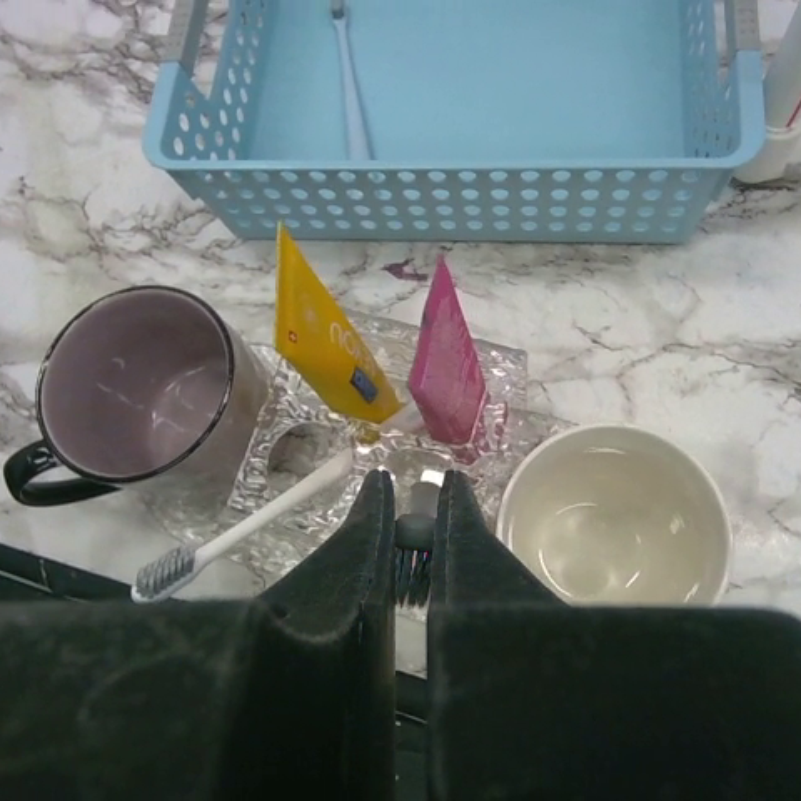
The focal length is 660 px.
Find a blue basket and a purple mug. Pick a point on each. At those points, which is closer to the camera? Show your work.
Blue basket: at (533, 120), depth ≈ 39.9 cm
Purple mug: at (151, 384), depth ≈ 34.5 cm
Compare the depths: 34.5 < 39.9
Closer: purple mug
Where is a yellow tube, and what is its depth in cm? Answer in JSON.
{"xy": [317, 337], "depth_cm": 23.0}
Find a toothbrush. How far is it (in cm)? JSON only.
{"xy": [354, 112], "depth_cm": 41.0}
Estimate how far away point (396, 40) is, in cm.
42.7
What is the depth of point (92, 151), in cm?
43.1
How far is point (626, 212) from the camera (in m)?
0.333
